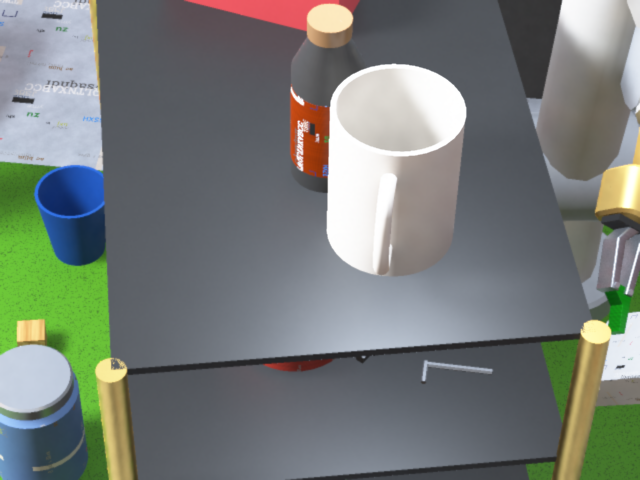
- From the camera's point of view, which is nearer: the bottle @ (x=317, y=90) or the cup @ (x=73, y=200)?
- the bottle
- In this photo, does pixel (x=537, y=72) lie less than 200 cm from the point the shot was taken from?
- no
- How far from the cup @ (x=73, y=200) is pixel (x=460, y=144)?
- 71 cm
